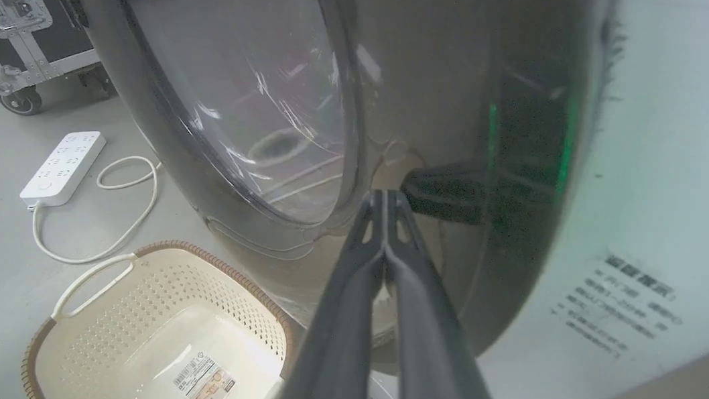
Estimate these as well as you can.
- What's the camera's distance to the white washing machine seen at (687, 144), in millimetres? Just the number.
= 72
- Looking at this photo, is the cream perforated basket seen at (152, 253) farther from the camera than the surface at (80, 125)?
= No.
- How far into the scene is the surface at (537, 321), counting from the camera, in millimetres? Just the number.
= 143
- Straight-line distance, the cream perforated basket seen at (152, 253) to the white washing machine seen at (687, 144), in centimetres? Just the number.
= 59.2
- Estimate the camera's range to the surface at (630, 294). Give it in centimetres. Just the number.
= 10.4
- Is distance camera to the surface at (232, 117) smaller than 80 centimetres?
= Yes.
